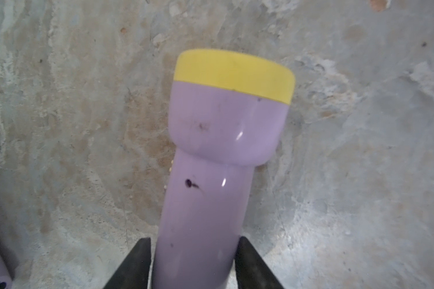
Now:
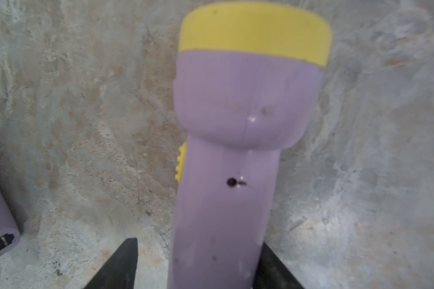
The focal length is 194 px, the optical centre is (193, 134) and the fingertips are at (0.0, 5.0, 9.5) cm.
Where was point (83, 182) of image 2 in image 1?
[74, 225]
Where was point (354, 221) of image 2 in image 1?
[314, 245]
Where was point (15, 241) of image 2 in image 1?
[7, 288]
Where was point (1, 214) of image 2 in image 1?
out of view
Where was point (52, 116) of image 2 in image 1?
[44, 166]
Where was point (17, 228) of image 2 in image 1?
[8, 275]
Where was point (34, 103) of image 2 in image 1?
[26, 154]
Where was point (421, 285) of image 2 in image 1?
out of view
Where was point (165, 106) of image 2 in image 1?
[147, 154]
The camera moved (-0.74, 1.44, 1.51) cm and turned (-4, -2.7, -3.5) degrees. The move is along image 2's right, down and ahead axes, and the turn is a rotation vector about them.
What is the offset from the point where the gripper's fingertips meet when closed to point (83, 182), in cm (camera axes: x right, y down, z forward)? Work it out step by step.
Same point in image 1: (74, 225)
Lens distortion: small, but non-square pixels can throw off triangulation
Depth ≈ 11.8 cm
Right of the camera ≈ -6.7 cm
Down from the camera ≈ 2.7 cm
From the fingertips = (right, down, depth) - fingertips = (-6.7, 2.7, 11.8) - (0.0, 5.0, 9.5) = (-6.7, -2.3, 2.3) cm
Between the fingers? no
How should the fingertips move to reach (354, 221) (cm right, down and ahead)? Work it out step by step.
Same point in image 1: (314, 245)
Lens distortion: small
Without the rotation = (314, 245) rotated by (4, 2.7, 3.5) degrees = (315, 238)
Disparity in x = 315 - 354 = -39 px
Pixels from centre = 315 - 193 = 122 px
Depth = (focal length × move right - pixels from centre × move ahead) / disparity = (194 × (-0.74) - 122 × 1.51) / (-39) = (-143.56 - 184.22) / (-39) = -327.78 / (-39) = 8.4 cm
Right of the camera ≈ 7.0 cm
Down from the camera ≈ 3.5 cm
From the fingertips = (right, down, depth) - fingertips = (7.0, 3.5, 8.4) - (0.0, 5.0, 9.5) = (7.0, -1.5, -1.1) cm
Between the fingers? no
